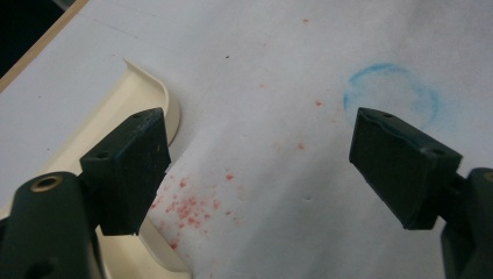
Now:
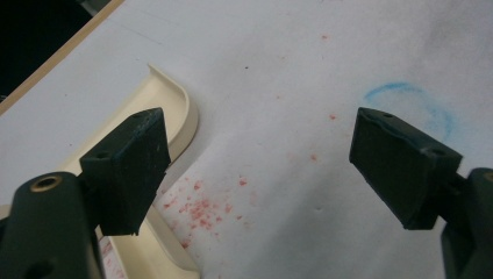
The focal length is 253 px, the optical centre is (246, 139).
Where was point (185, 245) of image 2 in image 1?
[174, 246]
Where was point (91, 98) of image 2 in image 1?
[67, 98]
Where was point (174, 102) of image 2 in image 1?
[154, 98]
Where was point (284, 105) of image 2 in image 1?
[268, 93]
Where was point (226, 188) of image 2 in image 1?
[212, 184]
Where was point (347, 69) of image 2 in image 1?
[330, 52]
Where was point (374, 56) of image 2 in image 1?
[358, 37]
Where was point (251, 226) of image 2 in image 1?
[241, 221]
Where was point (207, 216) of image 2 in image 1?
[195, 214]
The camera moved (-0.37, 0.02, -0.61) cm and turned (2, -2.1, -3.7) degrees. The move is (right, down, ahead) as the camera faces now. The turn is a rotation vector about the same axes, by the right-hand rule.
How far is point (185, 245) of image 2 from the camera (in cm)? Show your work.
In image 1: (174, 246)
Lens distortion: small
Without the rotation = (174, 246) rotated by (-2, 2.1, 3.7) degrees = (176, 251)
Parallax in x = 176 - 185 = -9 px, too small to triangulate
Depth by eye ≈ 15.1 cm
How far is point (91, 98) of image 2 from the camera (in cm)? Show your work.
In image 1: (67, 98)
Lens distortion: small
Without the rotation = (67, 98) rotated by (-2, 2.1, 3.7) degrees = (84, 97)
Parallax in x = 84 - 91 = -7 px, too small to triangulate
Depth by eye ≈ 26.8 cm
